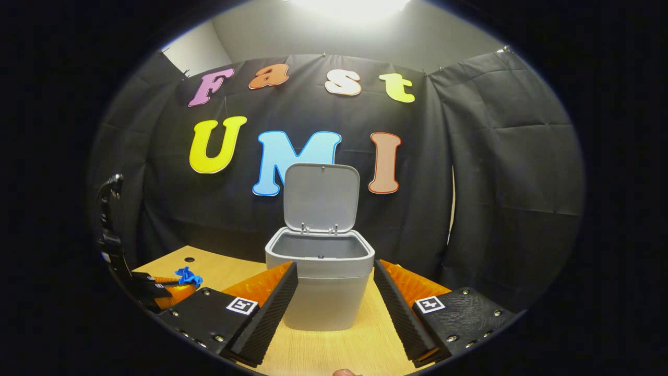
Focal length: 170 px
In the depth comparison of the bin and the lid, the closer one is the bin.
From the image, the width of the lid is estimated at 19.5 cm.
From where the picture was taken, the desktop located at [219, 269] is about 50.5 cm away.
